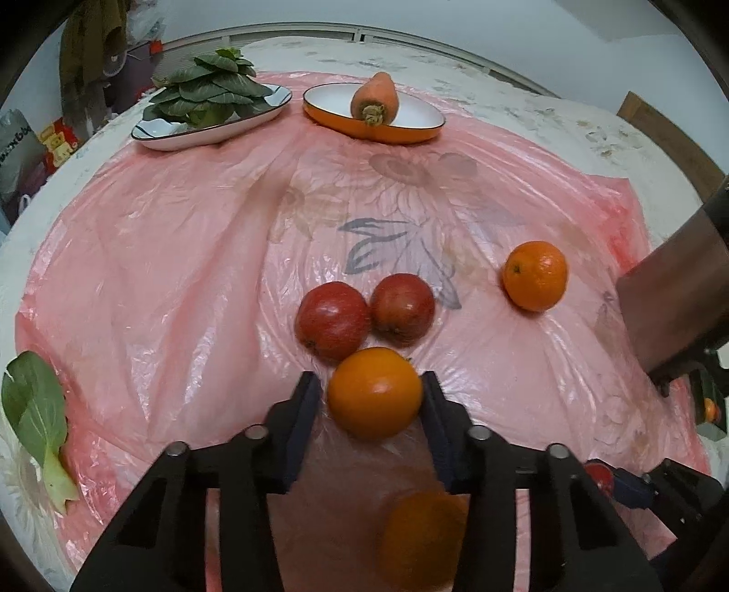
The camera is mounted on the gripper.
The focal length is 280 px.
Give the depth of the carrot at (374, 103) relative to the camera.
~21.4 centimetres
Depth estimate for the pink plastic sheet at (182, 255), please.
~12.4 centimetres
Tell me the distance between the camera and the spot at pixel (149, 398).
~8.8 centimetres
Depth of the orange dish at (410, 135) from the viewer?
~24.0 centimetres
